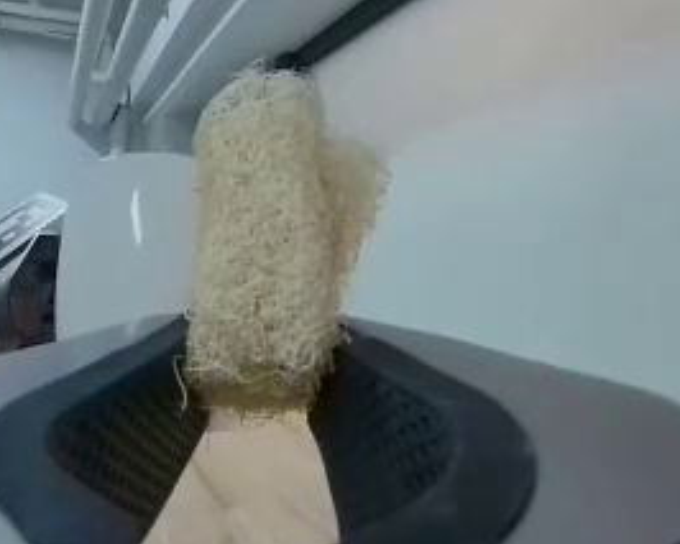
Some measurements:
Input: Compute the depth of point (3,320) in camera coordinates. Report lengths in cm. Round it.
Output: The camera is 17 cm from point (3,320).
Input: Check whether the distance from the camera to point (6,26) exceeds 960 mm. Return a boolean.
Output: True
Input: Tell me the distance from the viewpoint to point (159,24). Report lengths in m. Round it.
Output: That's 1.34 m.
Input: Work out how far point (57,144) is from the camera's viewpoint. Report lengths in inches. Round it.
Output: Estimated at 77 in.
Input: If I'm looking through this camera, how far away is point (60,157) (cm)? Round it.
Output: 197 cm, roughly.
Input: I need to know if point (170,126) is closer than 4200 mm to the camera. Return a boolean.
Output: True
